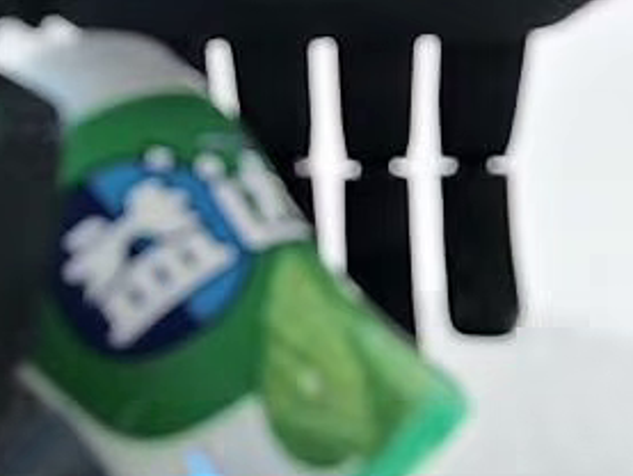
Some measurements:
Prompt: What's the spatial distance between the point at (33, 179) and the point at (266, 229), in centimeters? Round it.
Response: 3 cm

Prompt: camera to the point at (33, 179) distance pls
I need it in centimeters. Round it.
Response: 7 cm

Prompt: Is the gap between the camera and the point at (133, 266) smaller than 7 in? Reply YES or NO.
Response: YES

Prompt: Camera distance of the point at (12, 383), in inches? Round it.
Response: 3 in

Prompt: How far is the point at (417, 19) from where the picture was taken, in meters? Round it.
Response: 0.08 m

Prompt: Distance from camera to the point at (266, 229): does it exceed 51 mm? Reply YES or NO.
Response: YES

